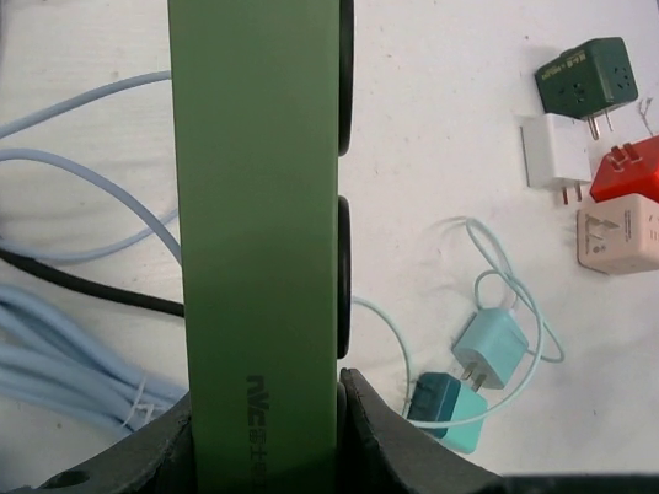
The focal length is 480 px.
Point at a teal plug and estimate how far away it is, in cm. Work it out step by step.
Pixel: (491, 349)
Edge pixels: (472, 377), (512, 317)
Size in pixels = sqrt((512 - 472)^2 + (377 - 317)^2) = 72 px
Actual size ≈ 5.2 cm
Depth = focal length * actual size / size in pixels = 480 * 5.2 / 72 = 34.7 cm
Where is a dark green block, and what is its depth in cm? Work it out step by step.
Pixel: (589, 81)
Edge pixels: (575, 48), (596, 113)
Size in pixels = sqrt((596 - 575)^2 + (113 - 48)^2) = 68 px
Actual size ≈ 5.8 cm
Depth = focal length * actual size / size in pixels = 480 * 5.8 / 68 = 40.9 cm
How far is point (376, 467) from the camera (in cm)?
7.5
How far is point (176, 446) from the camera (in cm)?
8.7
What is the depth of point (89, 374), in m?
0.21
